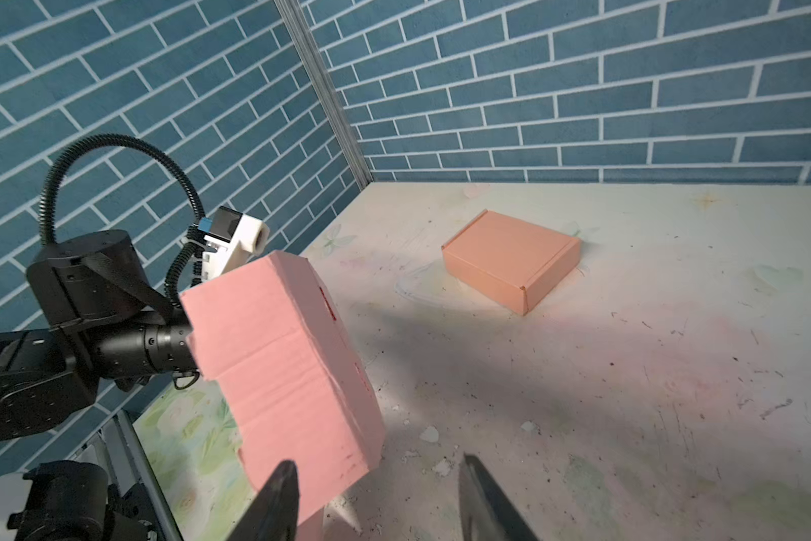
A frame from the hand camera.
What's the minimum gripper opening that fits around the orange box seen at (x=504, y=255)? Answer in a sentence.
To fit around the orange box seen at (x=504, y=255), the fingers should spread 0.154 m.
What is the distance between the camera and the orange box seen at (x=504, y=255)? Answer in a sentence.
The distance between the lens and the orange box seen at (x=504, y=255) is 0.463 m.
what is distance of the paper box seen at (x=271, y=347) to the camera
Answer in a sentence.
From the look of it, the paper box seen at (x=271, y=347) is 0.143 m from the camera.
